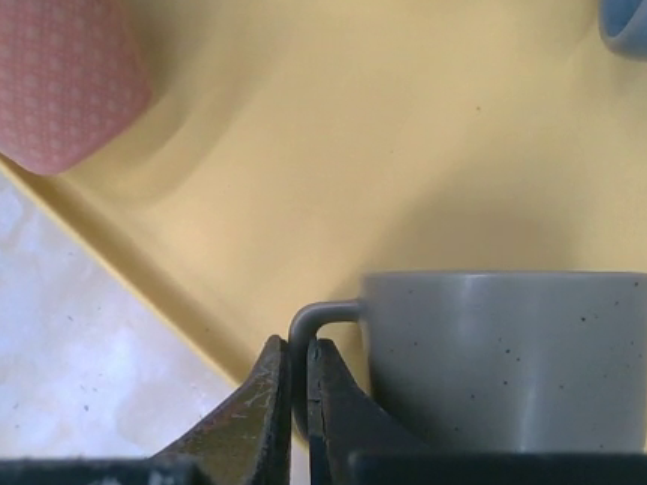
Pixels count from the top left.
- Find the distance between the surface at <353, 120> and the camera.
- The scene depth at the surface at <353, 120> is 18.4 centimetres.
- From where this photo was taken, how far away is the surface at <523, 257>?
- The range from the camera to the surface at <523, 257> is 17.4 centimetres.
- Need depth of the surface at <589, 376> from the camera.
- The surface at <589, 376> sits 10.9 centimetres from the camera.
